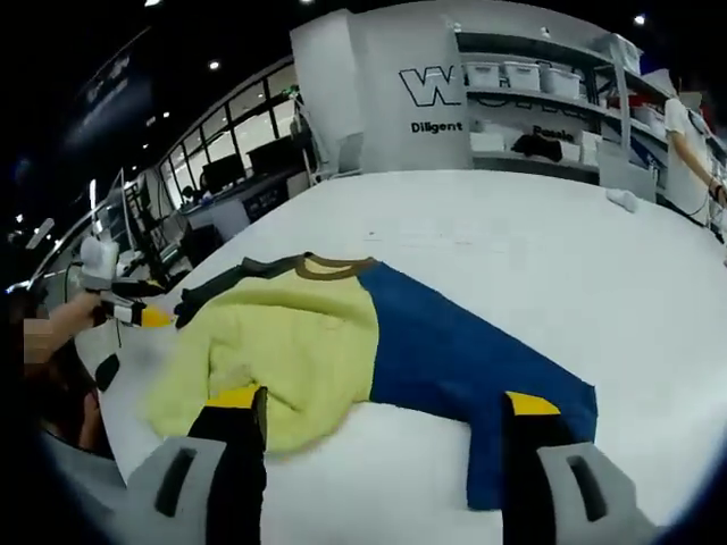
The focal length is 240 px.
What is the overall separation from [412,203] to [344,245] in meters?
0.22

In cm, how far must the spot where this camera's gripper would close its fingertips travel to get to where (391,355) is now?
8.6

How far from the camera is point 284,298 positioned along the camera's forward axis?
0.29m

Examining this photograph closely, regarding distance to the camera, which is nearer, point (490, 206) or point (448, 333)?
point (448, 333)

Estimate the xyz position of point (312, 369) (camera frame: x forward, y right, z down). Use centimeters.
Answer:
(21.3, -6.1, 8.1)

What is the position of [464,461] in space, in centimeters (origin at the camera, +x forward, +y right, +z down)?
(12.7, 6.2, 12.5)

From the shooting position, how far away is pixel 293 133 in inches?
80.62

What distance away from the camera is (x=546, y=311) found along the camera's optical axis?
0.715 feet

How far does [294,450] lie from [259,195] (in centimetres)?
222.6

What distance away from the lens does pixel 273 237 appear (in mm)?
538

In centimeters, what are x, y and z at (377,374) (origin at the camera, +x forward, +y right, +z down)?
(19.9, 0.1, 7.8)

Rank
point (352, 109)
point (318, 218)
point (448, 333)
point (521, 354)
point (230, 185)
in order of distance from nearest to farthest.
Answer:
point (521, 354) < point (448, 333) < point (318, 218) < point (352, 109) < point (230, 185)

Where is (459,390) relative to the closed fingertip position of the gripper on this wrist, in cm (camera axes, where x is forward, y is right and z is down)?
(4.0, 5.4, 2.8)

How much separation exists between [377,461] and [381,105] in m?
2.74

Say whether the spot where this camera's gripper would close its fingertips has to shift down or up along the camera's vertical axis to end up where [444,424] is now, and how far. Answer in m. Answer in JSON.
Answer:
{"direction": "down", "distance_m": 0.051}

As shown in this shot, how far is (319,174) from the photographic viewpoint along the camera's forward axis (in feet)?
7.52

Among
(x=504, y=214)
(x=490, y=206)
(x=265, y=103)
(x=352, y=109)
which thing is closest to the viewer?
(x=504, y=214)

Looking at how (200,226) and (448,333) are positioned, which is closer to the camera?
(448,333)

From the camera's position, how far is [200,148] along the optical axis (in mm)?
3321

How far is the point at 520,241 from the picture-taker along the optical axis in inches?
13.41

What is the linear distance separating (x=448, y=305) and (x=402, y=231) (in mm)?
217

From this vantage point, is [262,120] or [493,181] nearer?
[493,181]

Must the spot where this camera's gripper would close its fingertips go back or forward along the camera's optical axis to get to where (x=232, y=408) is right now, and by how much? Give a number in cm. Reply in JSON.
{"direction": "back", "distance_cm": 5.0}

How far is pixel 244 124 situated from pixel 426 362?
4.43 metres

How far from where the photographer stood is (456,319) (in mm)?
235

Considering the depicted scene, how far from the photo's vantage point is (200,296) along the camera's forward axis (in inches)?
13.89

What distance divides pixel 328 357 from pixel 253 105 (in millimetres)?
4252
